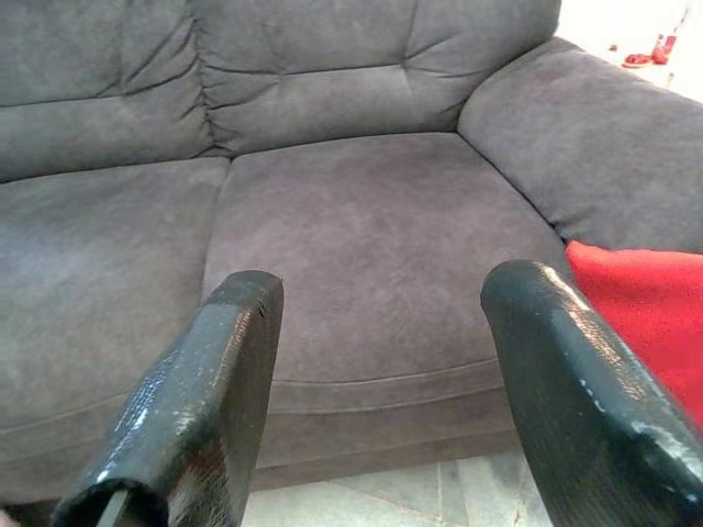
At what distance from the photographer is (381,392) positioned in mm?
506

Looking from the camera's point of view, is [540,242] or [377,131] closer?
[540,242]

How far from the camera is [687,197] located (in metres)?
0.473

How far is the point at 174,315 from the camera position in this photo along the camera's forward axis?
0.529 m

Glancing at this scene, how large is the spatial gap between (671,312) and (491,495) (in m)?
0.520

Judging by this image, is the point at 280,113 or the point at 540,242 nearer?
the point at 540,242

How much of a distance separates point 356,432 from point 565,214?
1.254 feet

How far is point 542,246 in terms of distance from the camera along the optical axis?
0.565 m

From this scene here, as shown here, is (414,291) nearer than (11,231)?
Yes

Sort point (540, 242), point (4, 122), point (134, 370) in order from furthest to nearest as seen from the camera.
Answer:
point (4, 122)
point (540, 242)
point (134, 370)

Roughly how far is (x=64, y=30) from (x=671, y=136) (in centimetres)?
92.9

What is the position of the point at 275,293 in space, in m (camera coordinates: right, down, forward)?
(-0.017, 0.007, 0.094)

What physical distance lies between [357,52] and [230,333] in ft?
2.749

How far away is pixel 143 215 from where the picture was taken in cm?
66.0

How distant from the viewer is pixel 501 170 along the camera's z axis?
716 millimetres

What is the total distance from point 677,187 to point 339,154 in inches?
19.70

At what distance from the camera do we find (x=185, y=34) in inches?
30.95

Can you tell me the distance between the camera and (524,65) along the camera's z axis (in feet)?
2.682

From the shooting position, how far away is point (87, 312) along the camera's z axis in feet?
1.708

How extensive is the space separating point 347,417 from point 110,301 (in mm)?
314

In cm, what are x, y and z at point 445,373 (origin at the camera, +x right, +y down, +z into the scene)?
(10.2, 12.6, 50.6)

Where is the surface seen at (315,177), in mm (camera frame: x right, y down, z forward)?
(-64, -137, 720)

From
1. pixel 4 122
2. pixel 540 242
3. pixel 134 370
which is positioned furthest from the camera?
pixel 4 122
